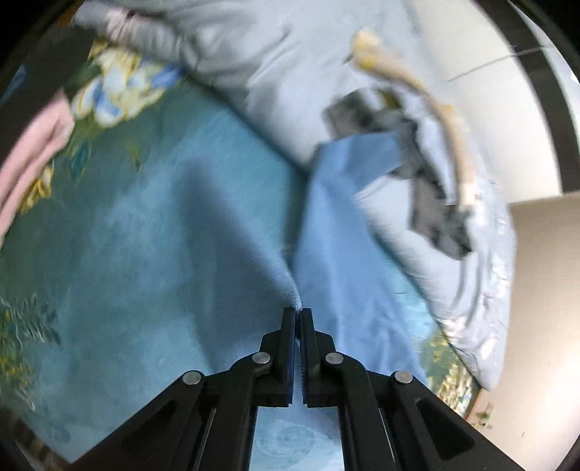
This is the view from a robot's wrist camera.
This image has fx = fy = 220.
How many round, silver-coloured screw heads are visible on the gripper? There are four round, silver-coloured screw heads visible on the gripper.
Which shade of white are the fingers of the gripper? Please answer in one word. Black.
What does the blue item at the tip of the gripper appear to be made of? It appears to be made of soft fabric.
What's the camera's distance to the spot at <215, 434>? Close to 4.1 centimetres.
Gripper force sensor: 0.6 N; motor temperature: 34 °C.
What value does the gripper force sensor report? It reports 0.6 N.
